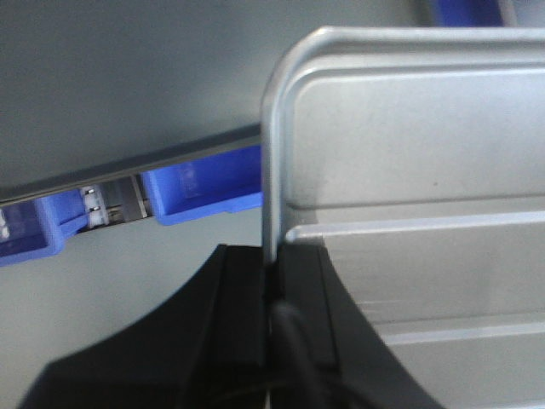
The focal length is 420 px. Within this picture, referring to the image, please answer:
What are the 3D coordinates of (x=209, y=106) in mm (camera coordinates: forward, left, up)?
(276, 33, 50)

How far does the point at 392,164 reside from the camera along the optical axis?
13.0cm

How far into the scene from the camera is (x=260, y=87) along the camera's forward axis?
0.27 metres

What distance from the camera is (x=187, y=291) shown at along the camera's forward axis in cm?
8.9

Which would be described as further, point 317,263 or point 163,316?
point 317,263

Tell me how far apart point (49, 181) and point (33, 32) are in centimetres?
9.3

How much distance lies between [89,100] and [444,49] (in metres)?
0.23

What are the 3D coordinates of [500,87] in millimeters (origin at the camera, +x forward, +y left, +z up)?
(124, -69, 27)

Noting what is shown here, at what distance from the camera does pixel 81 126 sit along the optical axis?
278 millimetres

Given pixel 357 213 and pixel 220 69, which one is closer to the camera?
pixel 357 213

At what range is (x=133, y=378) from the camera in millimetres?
58

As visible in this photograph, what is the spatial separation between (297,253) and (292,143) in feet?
0.11

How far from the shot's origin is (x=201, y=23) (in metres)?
0.27

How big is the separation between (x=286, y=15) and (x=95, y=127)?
5.58 inches

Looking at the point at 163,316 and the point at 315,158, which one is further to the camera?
the point at 315,158

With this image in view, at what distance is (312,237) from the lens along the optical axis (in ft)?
0.37

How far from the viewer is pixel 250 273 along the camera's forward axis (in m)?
0.10

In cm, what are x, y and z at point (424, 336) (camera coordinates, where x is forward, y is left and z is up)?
(15.2, -5.8, -5.4)

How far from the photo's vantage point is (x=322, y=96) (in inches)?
4.61

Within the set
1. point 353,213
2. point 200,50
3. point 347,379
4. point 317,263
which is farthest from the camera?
point 200,50

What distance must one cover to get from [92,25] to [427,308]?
24.9 centimetres

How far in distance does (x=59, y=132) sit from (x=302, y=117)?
0.697 feet

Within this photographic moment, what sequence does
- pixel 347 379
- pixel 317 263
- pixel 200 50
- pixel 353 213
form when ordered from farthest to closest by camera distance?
pixel 200 50 > pixel 353 213 > pixel 317 263 > pixel 347 379
